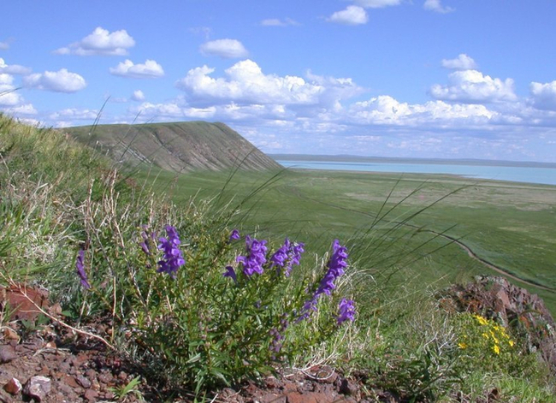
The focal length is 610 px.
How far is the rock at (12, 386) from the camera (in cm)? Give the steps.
Edge pixels: (6, 392), (18, 380)
Real size ≈ 8.3 cm
Size in pixels = √((18 - 6)² + (392 - 380)²) = 17 px
Distance from the camera = focal length · real size / size in pixels = 610 · 8.3 / 17 = 297.8 cm
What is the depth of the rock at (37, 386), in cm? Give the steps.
Edge pixels: (43, 375), (32, 398)
Real size ≈ 12.1 cm
Size in pixels = √((43 - 32)² + (398 - 375)²) = 25 px
Distance from the camera = focal length · real size / size in pixels = 610 · 12.1 / 25 = 295.2 cm
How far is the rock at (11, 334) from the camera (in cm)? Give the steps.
Edge pixels: (1, 331), (20, 337)
Real size ≈ 10.9 cm
Size in pixels = √((20 - 1)² + (337 - 331)²) = 20 px
Distance from the camera = focal length · real size / size in pixels = 610 · 10.9 / 20 = 332.4 cm
